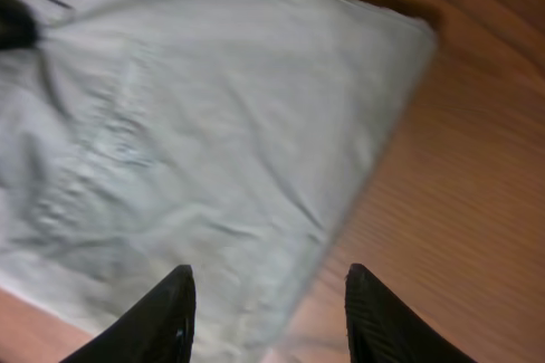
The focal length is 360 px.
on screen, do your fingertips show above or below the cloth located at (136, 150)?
Below.
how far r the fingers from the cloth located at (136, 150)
188 mm.
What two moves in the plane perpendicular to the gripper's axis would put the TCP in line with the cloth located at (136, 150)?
Left by 94 mm; down by 27 mm.
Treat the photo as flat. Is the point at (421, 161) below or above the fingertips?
Above.
